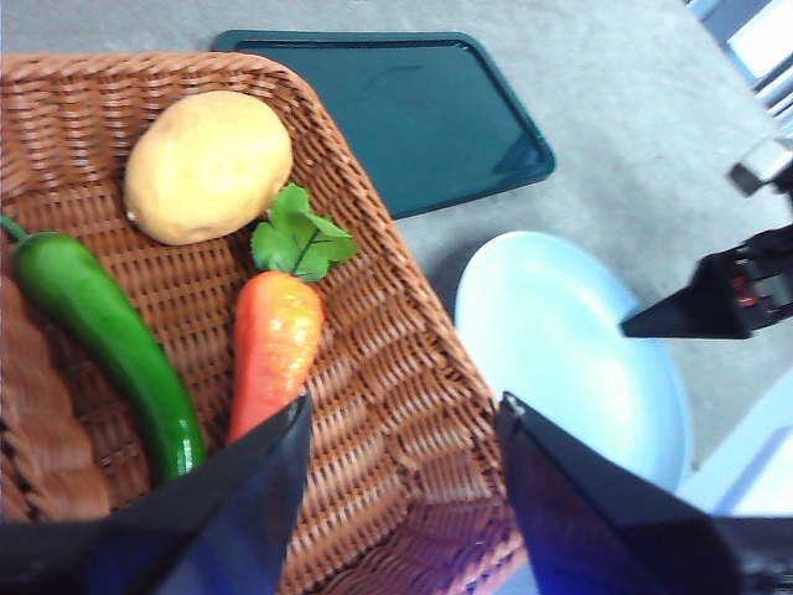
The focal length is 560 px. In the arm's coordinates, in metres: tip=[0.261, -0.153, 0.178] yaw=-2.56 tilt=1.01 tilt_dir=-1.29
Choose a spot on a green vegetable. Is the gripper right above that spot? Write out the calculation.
Green vegetable: pixel (299, 242)
Going straight down, the gripper lands at: (251, 537)
Gap right in the picture ≈ -0.008 m, after correcting for the viewing angle (in raw pixels, the point is right of the landing spot)
Gap up in the picture ≈ 0.128 m
Picture right, in the arm's axes = (cos(yaw), sin(yaw)) = (cos(-2.56), sin(-2.56)) = (-0.836, -0.549)
Picture up, in the arm's axes = (-sin(yaw), cos(yaw)) = (0.549, -0.836)
Move = gap right × picture right + gap up × picture up = -0.008 × (-0.836, -0.549) + 0.128 × (0.549, -0.836) = (0.077, -0.103) m
Target = tip + move = (0.261, -0.153) + (0.077, -0.103) = (0.338, -0.256) m
Distance to move = √(0.077² + (-0.103)²) = 0.129 m
Lined up (within 0.02 m)? 0.129 ≥ 0.02, so no
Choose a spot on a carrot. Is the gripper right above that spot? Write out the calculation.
Carrot: pixel (279, 309)
Going straight down, the gripper lands at: (251, 537)
Gap right in the picture ≈ -0.012 m, after correcting for the viewing angle (in raw pixels, the point is right of the landing spot)
Gap up in the picture ≈ 0.091 m
Picture right, in the arm's axes = (cos(yaw), sin(yaw)) = (cos(-2.56), sin(-2.56)) = (-0.836, -0.549)
Picture up, in the arm's axes = (-sin(yaw), cos(yaw)) = (0.549, -0.836)
Move = gap right × picture right + gap up × picture up = -0.012 × (-0.836, -0.549) + 0.091 × (0.549, -0.836) = (0.060, -0.069) m
Target = tip + move = (0.261, -0.153) + (0.060, -0.069) = (0.321, -0.222) m
Distance to move = √(0.060² + (-0.069)²) = 0.091 m
Lined up (within 0.02 m)? 0.091 ≥ 0.02, so no
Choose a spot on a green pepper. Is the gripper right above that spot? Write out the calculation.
Green pepper: pixel (58, 275)
Going straight down, the gripper lands at: (251, 537)
Gap right in the picture ≈ -0.103 m
Gap up in the picture ≈ 0.088 m
Picture right, in the arm's axes = (cos(yaw), sin(yaw)) = (cos(-2.56), sin(-2.56)) = (-0.836, -0.549)
Picture up, in the arm's axes = (-sin(yaw), cos(yaw)) = (0.549, -0.836)
Move = gap right × picture right + gap up × picture up = -0.103 × (-0.836, -0.549) + 0.088 × (0.549, -0.836) = (0.134, -0.017) m
Target = tip + move = (0.261, -0.153) + (0.134, -0.017) = (0.395, -0.170) m
Distance to move = √(0.134² + (-0.017)²) = 0.135 m
Lined up (within 0.02 m)? 0.135 ≥ 0.02, so no
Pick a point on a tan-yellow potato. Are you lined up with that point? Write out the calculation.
Tan-yellow potato: pixel (211, 164)
Going straight down, the gripper lands at: (251, 537)
Gap right in the picture ≈ -0.056 m
Gap up in the picture ≈ 0.147 m
Picture right, in the arm's axes = (cos(yaw), sin(yaw)) = (cos(-2.56), sin(-2.56)) = (-0.836, -0.549)
Picture up, in the arm's axes = (-sin(yaw), cos(yaw)) = (0.549, -0.836)
Move = gap right × picture right + gap up × picture up = -0.056 × (-0.836, -0.549) + 0.147 × (0.549, -0.836) = (0.128, -0.092) m
Target = tip + move = (0.261, -0.153) + (0.128, -0.092) = (0.389, -0.245) m
Distance to move = √(0.128² + (-0.092)²) = 0.158 m
Lined up (within 0.02 m)? 0.158 ≥ 0.02, so no
